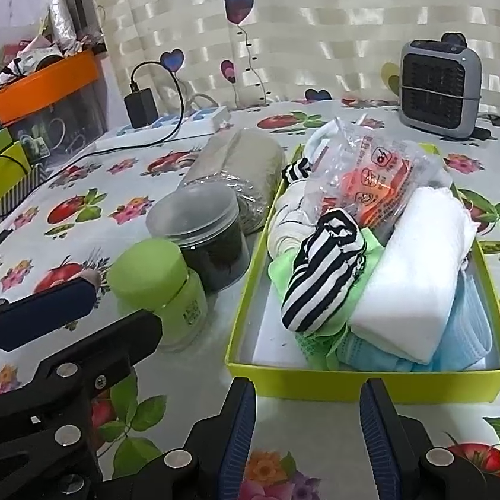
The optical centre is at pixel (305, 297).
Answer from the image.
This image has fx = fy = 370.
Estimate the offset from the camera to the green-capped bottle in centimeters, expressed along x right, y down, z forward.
(-8.1, -0.7, 19.8)
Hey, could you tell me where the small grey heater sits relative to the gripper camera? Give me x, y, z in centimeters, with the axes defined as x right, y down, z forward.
(17.3, -28.3, 39.0)
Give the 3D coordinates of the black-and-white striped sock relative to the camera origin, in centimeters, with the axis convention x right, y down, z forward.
(0.9, -1.3, 19.1)
